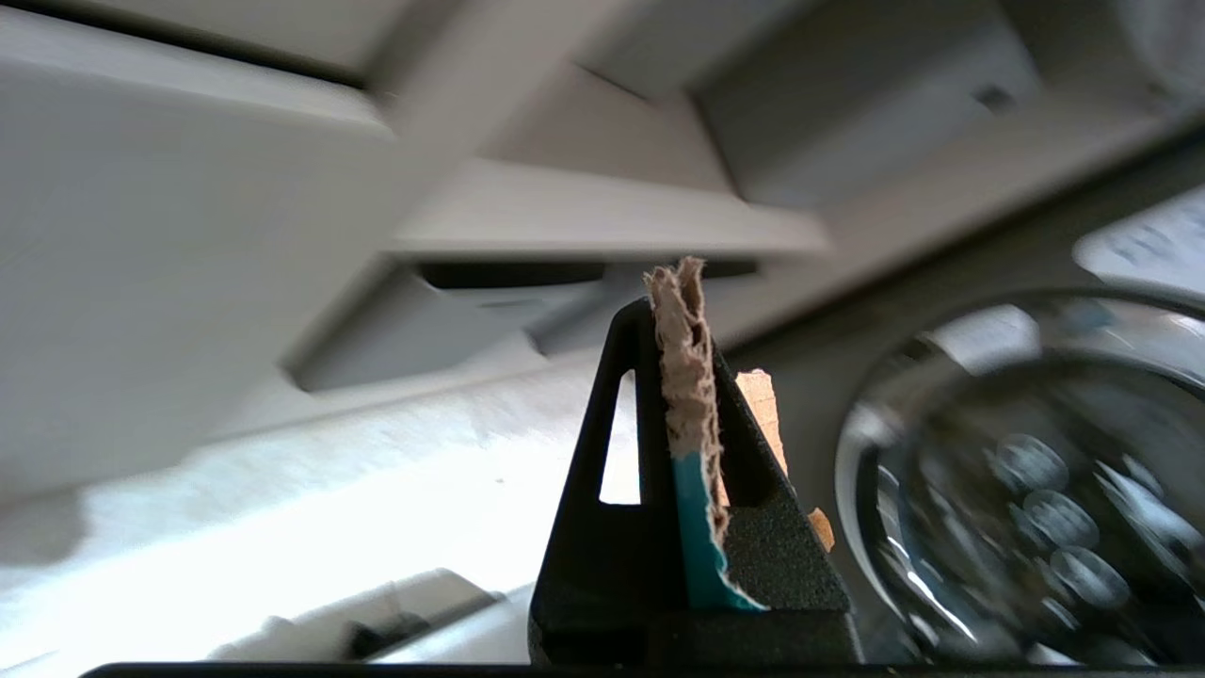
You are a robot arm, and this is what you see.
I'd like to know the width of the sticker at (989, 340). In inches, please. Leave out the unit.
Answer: 3
